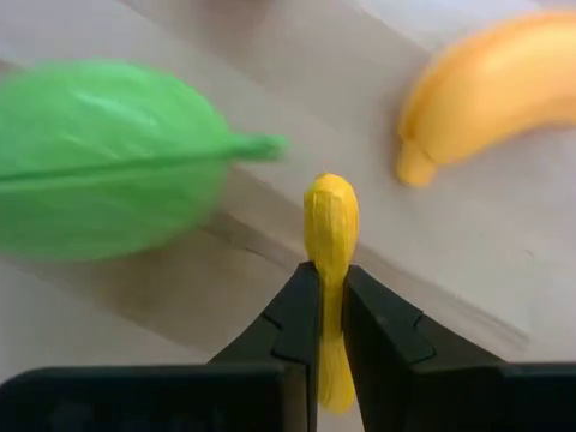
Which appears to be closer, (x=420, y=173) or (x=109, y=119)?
(x=109, y=119)

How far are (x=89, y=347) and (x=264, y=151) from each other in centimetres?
8.3

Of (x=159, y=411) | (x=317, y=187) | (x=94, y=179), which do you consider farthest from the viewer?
(x=317, y=187)

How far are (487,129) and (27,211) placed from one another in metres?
0.129

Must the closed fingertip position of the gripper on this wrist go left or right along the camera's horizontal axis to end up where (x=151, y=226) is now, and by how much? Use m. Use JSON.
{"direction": "left", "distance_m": 0.047}

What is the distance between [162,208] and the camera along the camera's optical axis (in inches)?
3.72

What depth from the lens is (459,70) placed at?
0.122 metres

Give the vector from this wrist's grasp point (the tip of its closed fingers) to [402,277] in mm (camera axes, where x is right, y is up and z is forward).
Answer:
(28, -5, 34)

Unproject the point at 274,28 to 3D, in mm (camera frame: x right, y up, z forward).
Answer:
(-5, 66, 138)

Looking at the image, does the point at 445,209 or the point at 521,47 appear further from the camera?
the point at 445,209

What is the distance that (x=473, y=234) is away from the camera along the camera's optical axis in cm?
14.8

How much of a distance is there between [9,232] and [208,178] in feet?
0.150

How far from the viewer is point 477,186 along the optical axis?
149 mm

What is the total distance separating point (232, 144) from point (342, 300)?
48 millimetres

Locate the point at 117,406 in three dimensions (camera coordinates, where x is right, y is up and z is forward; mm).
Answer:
(-15, -17, 35)

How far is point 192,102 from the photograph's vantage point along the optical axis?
0.316 feet

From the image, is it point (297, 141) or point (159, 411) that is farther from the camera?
point (297, 141)

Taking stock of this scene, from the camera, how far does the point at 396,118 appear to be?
0.472ft

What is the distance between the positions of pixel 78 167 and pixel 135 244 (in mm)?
25

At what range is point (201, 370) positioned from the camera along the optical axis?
0.035 m

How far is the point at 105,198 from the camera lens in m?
0.086

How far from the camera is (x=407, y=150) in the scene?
0.133 metres

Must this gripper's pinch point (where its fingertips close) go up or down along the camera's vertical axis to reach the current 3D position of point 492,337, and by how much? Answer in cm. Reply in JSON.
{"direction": "down", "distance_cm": 2.9}

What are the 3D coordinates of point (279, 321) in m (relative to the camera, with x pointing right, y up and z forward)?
(-0.002, -0.019, 0.072)

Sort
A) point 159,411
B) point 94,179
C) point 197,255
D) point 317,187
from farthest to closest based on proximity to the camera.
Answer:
point 197,255 → point 317,187 → point 94,179 → point 159,411

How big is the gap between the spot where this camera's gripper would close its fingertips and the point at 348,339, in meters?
0.019
